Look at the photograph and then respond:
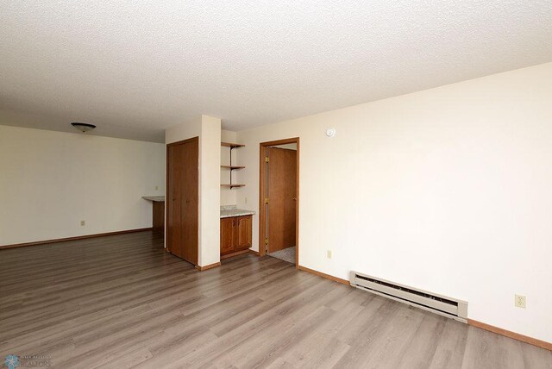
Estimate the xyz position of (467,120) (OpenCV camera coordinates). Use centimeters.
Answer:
(188, -63, 232)

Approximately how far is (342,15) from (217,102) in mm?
1951

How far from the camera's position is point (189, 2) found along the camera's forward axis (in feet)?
4.33

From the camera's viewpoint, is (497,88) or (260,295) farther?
(260,295)

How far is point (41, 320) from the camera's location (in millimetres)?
2283

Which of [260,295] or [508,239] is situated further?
[260,295]

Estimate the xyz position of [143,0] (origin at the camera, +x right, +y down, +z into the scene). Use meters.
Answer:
(-0.73, -1.02, 1.31)

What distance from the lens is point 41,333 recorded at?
6.86 feet

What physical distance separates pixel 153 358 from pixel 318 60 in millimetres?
2696

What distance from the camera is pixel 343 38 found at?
64.7 inches

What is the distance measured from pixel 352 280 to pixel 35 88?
170 inches

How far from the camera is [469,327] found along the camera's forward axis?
2258 mm

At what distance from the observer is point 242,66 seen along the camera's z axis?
206cm

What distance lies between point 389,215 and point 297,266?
5.45 feet

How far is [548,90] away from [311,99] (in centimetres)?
207

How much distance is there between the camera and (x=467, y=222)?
2.33 metres

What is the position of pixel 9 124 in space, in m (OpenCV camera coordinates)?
(-4.98, -1.12, 4.40)

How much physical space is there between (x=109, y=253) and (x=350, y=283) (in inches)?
169

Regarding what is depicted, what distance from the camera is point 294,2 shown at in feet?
4.33

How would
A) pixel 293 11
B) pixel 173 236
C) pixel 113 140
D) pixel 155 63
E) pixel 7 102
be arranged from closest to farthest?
pixel 293 11
pixel 155 63
pixel 7 102
pixel 173 236
pixel 113 140

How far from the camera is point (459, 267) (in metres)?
2.37

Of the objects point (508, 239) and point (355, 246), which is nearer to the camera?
point (508, 239)

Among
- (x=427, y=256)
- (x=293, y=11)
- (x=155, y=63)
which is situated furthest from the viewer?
(x=427, y=256)
